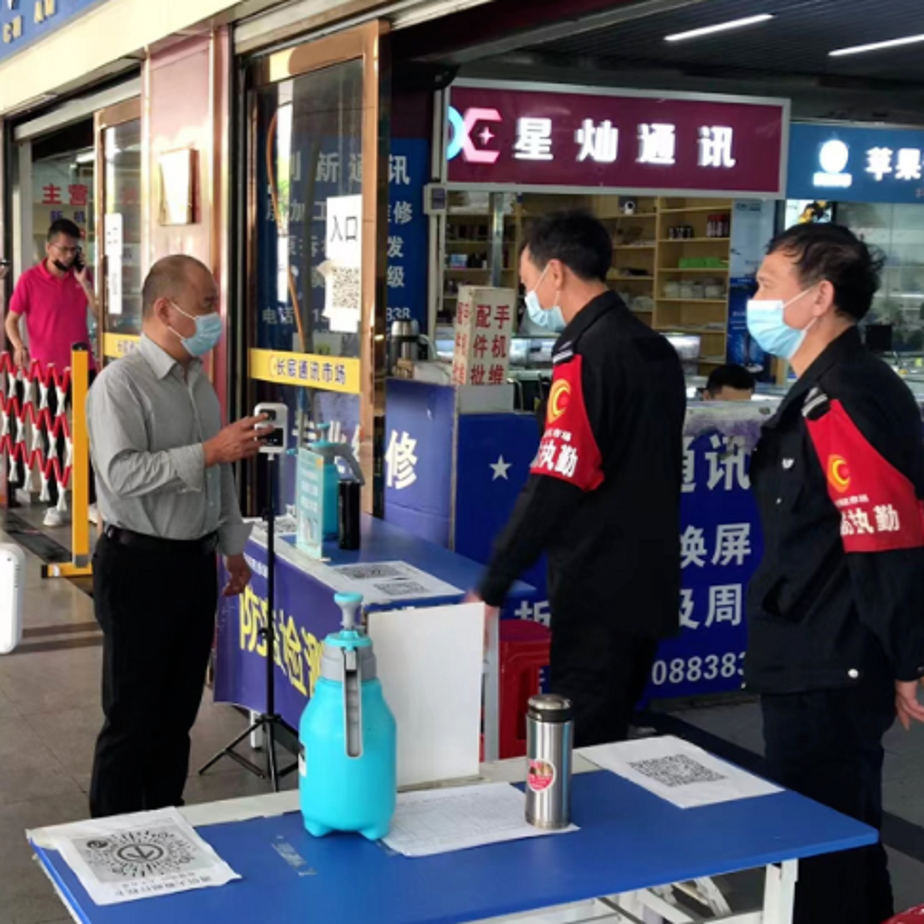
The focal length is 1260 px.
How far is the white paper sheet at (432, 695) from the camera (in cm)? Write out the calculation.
Opposite edges: (424, 607), (441, 781)
Real size parallel to the image plane ≈ 25.5 cm
Size in pixels = √((441 - 424)² + (781 - 607)²) = 175 px
Distance from the camera = focal length × real size / size in pixels = 1260 × 25.5 / 175 = 183.6 cm
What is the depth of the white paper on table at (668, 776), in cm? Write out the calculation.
Opposite edges: (579, 750), (781, 789)
Real size parallel to the image plane ≈ 32.3 cm
Size in pixels = √((781 - 579)² + (789 - 750)²) = 206 px
Distance from the camera = focal length × real size / size in pixels = 1260 × 32.3 / 206 = 197.6 cm
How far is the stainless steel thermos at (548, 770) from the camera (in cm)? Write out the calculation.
Opposite edges: (550, 693), (547, 830)
Real size parallel to the image plane ≈ 19.0 cm
Size in pixels = √((550 - 547)² + (830 - 693)²) = 137 px
Distance from the camera = focal length × real size / size in pixels = 1260 × 19.0 / 137 = 174.7 cm
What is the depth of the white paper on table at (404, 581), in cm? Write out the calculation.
Opposite edges: (329, 568), (462, 593)
Real size parallel to the image plane ≈ 33.6 cm
Size in pixels = √((462 - 329)² + (593 - 568)²) = 135 px
Distance from the camera = focal length × real size / size in pixels = 1260 × 33.6 / 135 = 313.6 cm
